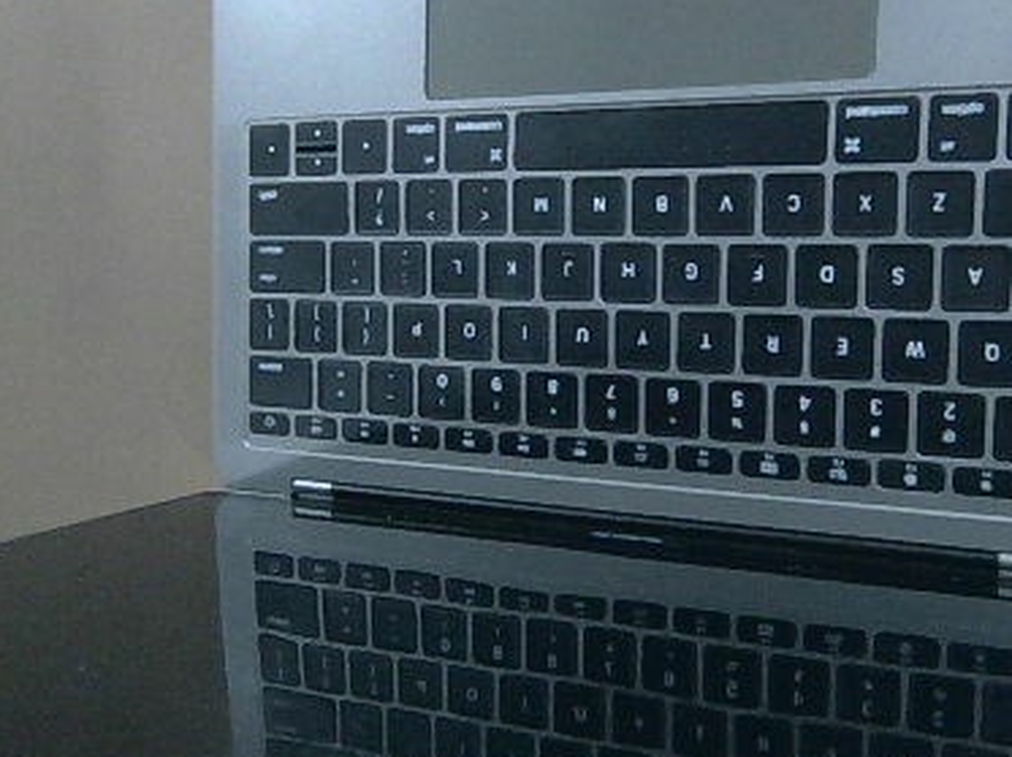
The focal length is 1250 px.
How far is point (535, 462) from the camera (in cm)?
36.8
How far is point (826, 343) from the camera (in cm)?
32.9
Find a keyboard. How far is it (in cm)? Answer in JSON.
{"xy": [872, 297], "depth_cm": 32.3}
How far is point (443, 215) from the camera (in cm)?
37.6
